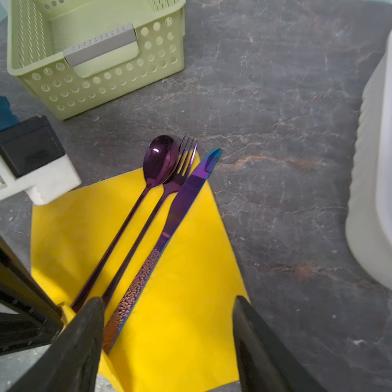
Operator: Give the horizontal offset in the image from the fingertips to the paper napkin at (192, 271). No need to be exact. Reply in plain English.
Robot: 1 in right to line up with the paper napkin at (192, 271).
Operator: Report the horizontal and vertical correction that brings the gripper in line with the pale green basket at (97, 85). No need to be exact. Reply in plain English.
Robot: Jog 3 in left and 3 in up.
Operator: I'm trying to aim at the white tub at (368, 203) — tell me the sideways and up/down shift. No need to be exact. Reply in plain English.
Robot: Slide 6 in right and 0 in up.
